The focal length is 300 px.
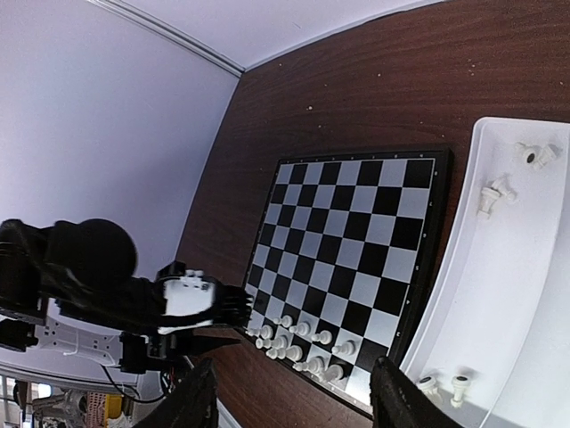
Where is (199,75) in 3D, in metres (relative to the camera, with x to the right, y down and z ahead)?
(-0.252, -0.382, 0.768)

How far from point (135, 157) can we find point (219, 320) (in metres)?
0.608

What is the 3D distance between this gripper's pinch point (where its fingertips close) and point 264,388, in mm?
347

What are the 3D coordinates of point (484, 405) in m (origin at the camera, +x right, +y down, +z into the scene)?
(0.164, 0.162, 0.180)

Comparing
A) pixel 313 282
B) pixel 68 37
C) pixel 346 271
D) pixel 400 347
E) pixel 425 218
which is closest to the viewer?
pixel 400 347

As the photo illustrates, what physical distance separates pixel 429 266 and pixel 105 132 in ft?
2.405

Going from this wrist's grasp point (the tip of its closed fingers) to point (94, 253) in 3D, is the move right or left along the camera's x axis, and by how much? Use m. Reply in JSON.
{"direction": "left", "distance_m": 0.138}

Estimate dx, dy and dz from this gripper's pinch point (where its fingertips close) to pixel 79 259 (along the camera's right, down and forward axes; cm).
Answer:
(-14.5, -2.2, 7.8)

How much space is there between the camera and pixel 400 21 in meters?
0.390

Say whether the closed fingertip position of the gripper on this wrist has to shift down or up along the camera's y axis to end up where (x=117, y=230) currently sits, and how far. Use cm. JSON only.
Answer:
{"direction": "up", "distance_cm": 4.0}

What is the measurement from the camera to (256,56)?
73.9 centimetres

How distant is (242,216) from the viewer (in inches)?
21.55

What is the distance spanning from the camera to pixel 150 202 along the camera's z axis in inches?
28.27

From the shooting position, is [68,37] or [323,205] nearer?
[323,205]

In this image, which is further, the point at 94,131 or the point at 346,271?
the point at 94,131

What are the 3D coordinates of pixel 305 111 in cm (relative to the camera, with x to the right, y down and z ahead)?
(2.8, -17.1, 49.8)

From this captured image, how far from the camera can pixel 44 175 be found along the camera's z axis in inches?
21.49

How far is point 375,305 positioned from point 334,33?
49.5cm

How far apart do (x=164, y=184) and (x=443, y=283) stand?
27.47 inches

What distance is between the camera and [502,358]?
0.610 feet

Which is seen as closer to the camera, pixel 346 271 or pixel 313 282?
pixel 346 271

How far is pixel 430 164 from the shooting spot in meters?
0.282

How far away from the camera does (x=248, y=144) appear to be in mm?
617

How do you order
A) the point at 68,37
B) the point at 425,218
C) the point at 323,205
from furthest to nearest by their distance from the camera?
the point at 68,37, the point at 323,205, the point at 425,218

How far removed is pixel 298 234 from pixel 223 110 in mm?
571

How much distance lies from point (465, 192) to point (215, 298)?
22.5 centimetres

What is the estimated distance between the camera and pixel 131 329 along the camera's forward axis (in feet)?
0.817
